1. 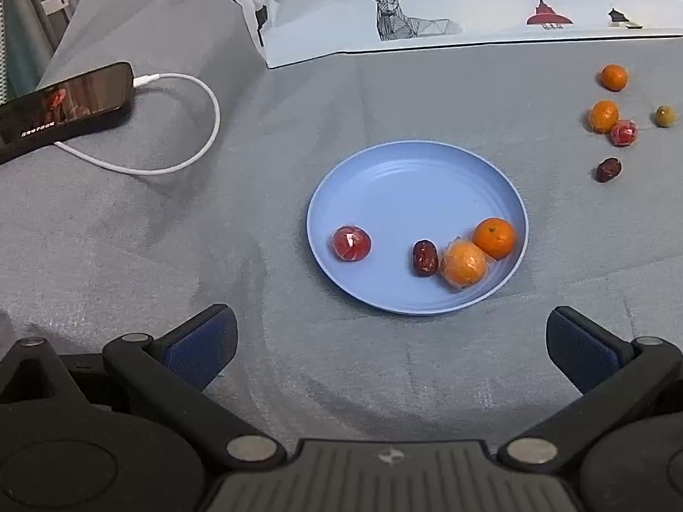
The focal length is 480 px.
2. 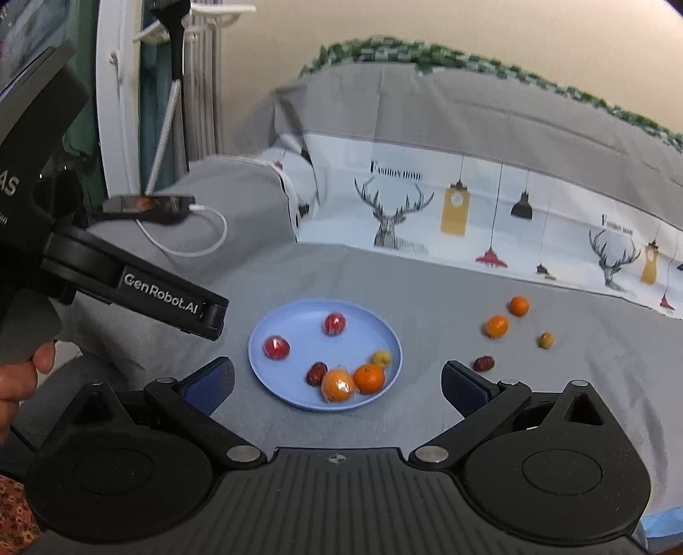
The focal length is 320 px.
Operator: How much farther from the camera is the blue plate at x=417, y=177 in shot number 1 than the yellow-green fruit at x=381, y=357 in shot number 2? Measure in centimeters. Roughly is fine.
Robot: 8 centimetres
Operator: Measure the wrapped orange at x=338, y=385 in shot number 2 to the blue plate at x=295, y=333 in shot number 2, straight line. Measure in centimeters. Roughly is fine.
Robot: 13 centimetres
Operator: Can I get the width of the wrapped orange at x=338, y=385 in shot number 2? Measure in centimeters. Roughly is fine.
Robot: 4 centimetres
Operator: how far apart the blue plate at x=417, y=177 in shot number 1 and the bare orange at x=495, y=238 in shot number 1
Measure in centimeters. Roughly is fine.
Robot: 11 centimetres
